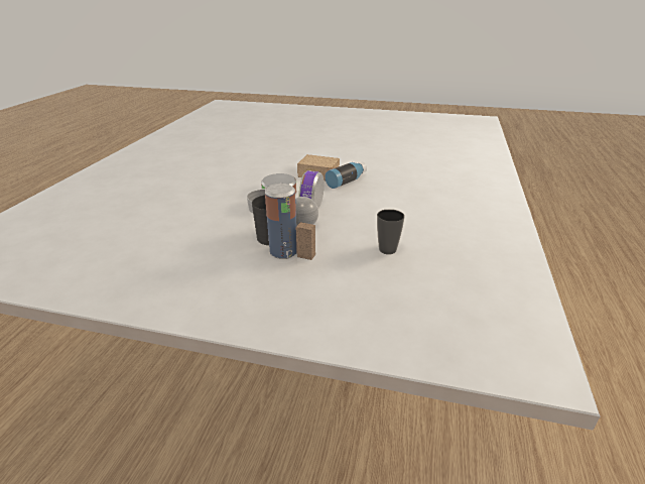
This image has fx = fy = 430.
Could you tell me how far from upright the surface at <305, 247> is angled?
0 degrees
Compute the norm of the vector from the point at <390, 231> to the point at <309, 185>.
22.8 cm
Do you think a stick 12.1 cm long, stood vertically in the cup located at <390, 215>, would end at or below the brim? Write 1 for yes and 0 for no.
0
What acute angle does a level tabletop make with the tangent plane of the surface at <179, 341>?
88 degrees
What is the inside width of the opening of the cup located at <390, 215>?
4.7 cm
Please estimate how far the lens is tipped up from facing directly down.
58 degrees
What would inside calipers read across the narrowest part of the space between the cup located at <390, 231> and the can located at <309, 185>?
17.4 cm
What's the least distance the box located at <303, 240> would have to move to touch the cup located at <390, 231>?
11.5 cm
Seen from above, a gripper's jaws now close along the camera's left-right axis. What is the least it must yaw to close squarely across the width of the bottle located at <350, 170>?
46 degrees
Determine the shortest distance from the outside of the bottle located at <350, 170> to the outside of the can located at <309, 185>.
6.4 cm
